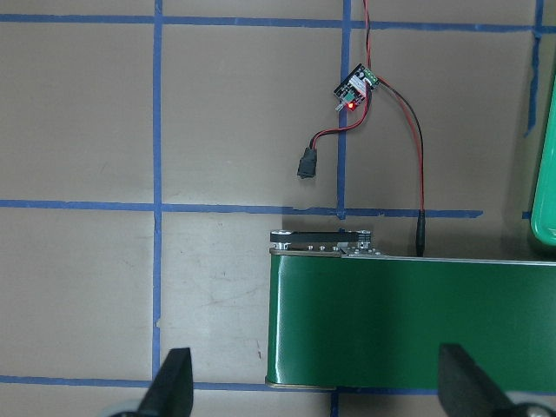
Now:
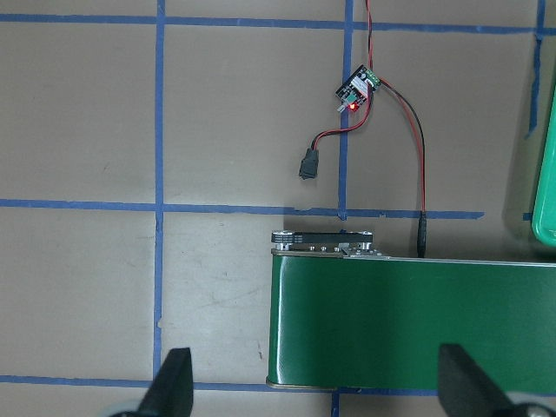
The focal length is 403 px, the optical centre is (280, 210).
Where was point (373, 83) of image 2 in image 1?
[371, 82]
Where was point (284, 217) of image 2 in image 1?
[283, 217]
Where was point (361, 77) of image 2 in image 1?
[359, 76]
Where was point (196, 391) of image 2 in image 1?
[196, 391]
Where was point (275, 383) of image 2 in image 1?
[274, 383]
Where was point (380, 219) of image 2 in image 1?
[379, 218]
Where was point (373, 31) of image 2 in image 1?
[372, 30]
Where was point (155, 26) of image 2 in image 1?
[152, 25]
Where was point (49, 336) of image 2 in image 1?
[47, 337]
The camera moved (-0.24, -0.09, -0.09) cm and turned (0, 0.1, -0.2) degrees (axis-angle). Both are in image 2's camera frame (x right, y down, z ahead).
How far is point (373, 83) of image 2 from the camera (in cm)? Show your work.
Same point in image 1: (371, 82)
Lens distortion: small
Without the rotation = (371, 82) rotated by (0, -0.1, 0.2) degrees = (371, 82)
Parallax in x = 371 - 373 = -2 px, too small to triangulate
Estimated depth ≈ 50.7 cm
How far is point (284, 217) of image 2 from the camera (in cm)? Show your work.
Same point in image 1: (283, 217)
Lens distortion: small
Without the rotation = (283, 217) rotated by (0, -0.1, 0.2) degrees = (282, 217)
Parallax in x = 282 - 284 = -2 px, too small to triangulate
Estimated depth ≈ 52.8 cm
